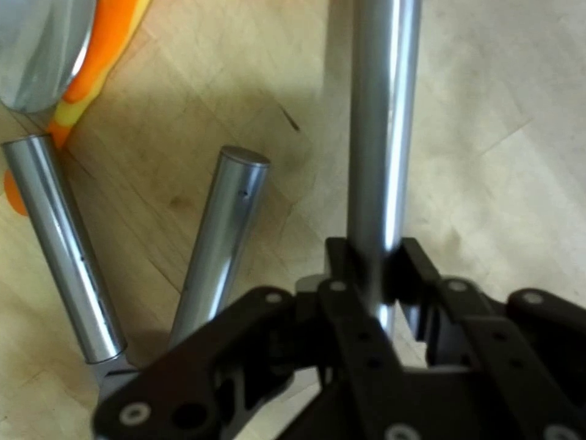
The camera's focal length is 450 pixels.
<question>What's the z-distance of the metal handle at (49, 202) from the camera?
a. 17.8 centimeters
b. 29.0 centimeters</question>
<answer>a. 17.8 centimeters</answer>
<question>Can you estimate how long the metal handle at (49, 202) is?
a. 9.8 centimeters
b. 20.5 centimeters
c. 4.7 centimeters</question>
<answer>a. 9.8 centimeters</answer>
